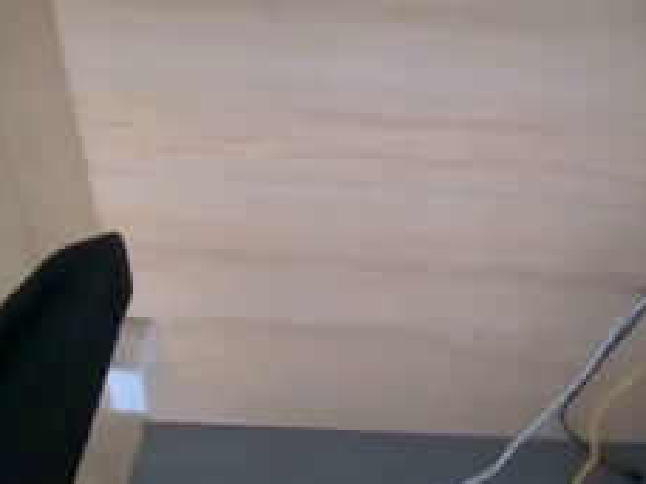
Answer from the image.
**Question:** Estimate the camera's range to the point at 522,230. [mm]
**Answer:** Approx. 1015 mm.

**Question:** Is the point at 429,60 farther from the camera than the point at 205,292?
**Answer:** No.

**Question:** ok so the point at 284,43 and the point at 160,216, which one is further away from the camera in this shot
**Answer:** The point at 160,216.

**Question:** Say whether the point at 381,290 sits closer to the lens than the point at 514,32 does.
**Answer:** No.

